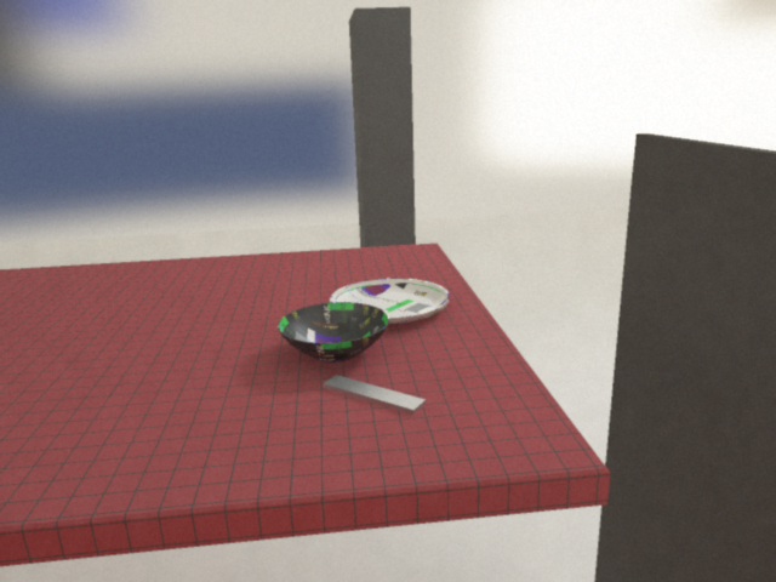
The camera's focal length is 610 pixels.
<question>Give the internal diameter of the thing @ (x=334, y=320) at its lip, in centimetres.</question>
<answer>11 cm.</answer>
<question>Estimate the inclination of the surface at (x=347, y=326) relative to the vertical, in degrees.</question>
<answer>48°.</answer>
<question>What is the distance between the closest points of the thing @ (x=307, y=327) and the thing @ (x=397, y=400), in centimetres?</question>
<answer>2 cm.</answer>
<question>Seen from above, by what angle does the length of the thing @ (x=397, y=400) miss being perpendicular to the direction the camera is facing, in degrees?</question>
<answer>33°.</answer>
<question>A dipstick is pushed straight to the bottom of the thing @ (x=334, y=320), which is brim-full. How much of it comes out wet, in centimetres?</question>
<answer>3 cm.</answer>
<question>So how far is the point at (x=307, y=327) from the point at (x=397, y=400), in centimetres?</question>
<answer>16 cm.</answer>
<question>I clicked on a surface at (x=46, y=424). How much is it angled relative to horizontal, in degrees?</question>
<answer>0°.</answer>
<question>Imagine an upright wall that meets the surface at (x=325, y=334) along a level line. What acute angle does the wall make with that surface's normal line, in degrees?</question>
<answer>38°.</answer>
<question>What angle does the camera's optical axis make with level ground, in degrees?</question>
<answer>19°.</answer>
